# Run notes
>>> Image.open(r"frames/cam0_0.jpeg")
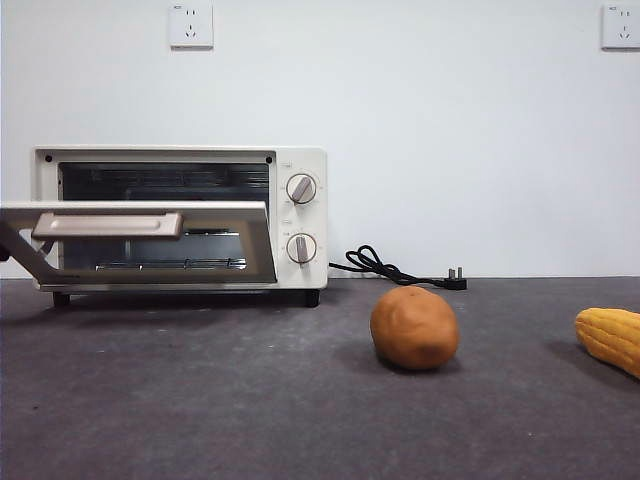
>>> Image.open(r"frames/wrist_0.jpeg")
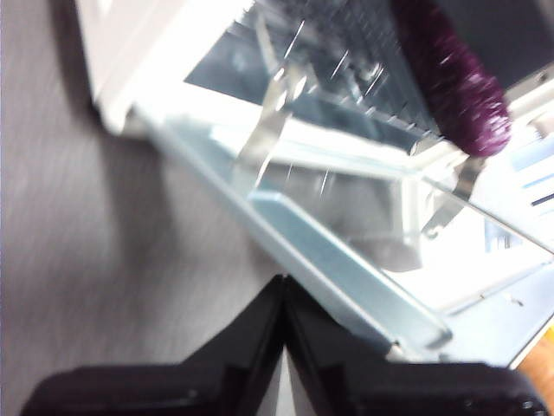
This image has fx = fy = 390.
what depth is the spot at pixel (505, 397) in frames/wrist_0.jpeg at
51 mm
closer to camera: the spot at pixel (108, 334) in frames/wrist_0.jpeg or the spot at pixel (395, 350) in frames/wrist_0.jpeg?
the spot at pixel (395, 350) in frames/wrist_0.jpeg
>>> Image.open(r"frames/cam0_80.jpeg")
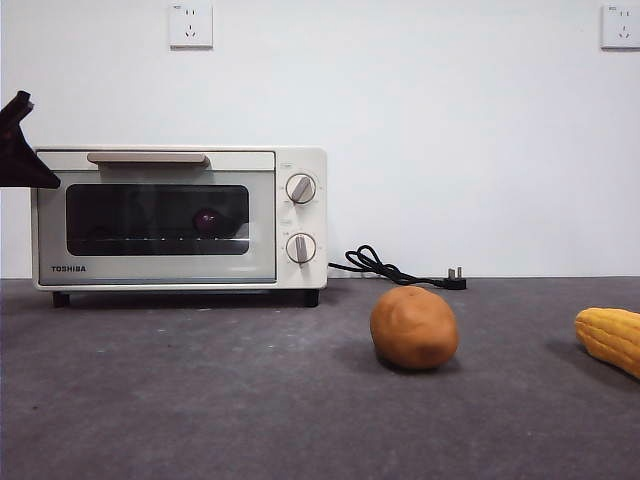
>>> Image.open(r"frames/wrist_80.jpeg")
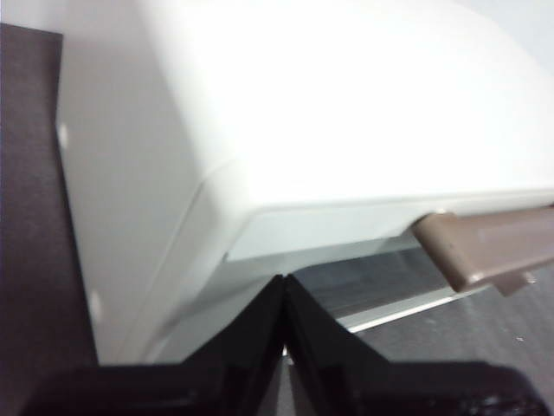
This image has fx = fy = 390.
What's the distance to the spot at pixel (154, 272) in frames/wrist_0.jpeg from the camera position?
197 mm
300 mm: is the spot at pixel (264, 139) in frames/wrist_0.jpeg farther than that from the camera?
no
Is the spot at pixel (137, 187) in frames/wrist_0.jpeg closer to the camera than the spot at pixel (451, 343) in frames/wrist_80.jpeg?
yes
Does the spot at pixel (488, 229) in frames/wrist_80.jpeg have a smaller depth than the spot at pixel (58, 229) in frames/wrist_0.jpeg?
yes
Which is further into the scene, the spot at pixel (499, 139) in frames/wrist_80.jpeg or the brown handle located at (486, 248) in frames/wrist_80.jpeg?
the spot at pixel (499, 139) in frames/wrist_80.jpeg
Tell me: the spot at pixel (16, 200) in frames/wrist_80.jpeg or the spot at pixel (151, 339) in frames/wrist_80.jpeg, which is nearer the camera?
the spot at pixel (151, 339) in frames/wrist_80.jpeg
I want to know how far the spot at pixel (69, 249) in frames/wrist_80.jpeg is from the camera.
270 mm
